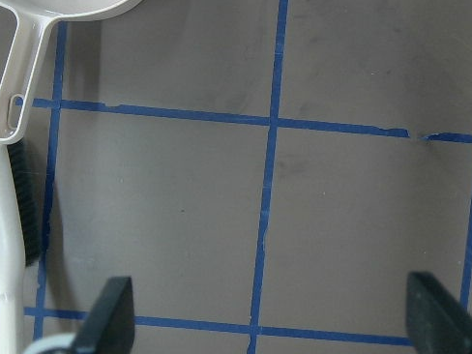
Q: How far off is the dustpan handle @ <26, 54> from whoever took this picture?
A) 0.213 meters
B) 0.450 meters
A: B)
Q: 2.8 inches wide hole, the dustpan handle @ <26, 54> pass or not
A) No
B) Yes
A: B)
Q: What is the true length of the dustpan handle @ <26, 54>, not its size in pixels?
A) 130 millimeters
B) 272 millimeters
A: A)
